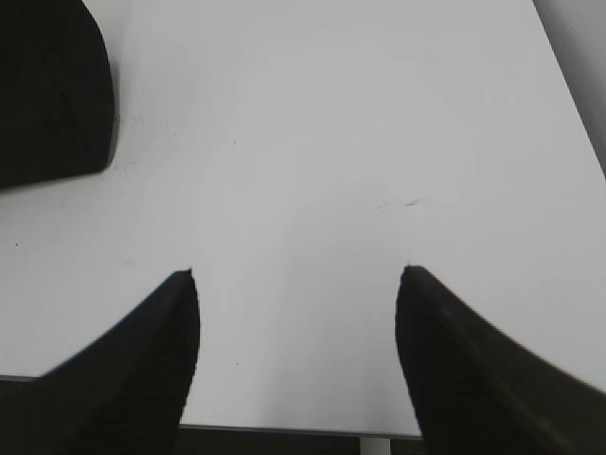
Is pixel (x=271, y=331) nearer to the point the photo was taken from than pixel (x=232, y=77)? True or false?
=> true
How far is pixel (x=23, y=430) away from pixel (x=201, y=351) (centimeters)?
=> They're about 27.4cm apart.
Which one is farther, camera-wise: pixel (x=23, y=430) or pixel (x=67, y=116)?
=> I think pixel (x=67, y=116).
